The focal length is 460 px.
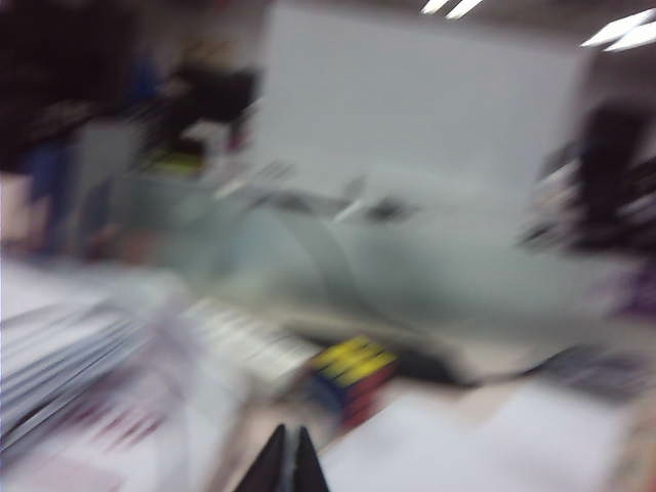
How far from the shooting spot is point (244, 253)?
68.5cm

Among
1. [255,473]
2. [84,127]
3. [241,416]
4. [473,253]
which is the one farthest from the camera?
[473,253]

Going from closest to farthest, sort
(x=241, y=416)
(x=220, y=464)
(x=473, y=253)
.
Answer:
(x=220, y=464) < (x=241, y=416) < (x=473, y=253)

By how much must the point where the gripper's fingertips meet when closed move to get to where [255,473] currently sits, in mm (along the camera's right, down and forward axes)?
(-5, 1, -15)

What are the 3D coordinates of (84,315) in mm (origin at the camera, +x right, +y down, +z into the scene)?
(-225, 61, 418)

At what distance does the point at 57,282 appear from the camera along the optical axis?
0.478m

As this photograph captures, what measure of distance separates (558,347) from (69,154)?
72.6cm

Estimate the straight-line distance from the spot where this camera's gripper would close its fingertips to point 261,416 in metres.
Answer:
0.399

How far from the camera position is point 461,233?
0.824 meters

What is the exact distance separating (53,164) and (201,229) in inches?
7.86

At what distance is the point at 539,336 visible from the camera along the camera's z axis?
0.731 metres

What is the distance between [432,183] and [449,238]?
161 mm

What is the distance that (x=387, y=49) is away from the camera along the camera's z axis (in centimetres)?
78.9

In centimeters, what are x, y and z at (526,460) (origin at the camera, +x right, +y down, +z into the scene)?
(19.2, 21.7, 47.4)

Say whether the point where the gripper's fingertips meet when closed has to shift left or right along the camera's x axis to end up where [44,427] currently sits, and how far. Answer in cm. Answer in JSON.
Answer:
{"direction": "left", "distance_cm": 21.6}

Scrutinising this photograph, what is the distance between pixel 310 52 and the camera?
2.689 ft

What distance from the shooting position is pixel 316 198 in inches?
34.15

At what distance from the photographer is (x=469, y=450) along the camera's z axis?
47.3cm

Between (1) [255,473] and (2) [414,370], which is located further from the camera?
(2) [414,370]

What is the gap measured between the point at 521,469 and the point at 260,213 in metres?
0.448

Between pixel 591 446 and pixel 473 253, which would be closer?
pixel 591 446

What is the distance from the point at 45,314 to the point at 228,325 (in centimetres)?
19.8

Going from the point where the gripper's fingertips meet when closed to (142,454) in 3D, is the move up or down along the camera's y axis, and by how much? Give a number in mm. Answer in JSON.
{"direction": "down", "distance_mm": 119}

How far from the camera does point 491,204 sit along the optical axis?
0.811 meters

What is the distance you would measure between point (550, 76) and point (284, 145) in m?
0.464

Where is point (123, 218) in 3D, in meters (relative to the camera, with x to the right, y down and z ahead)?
(-0.300, -0.040, 0.657)

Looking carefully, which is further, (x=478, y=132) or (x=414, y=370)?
(x=478, y=132)
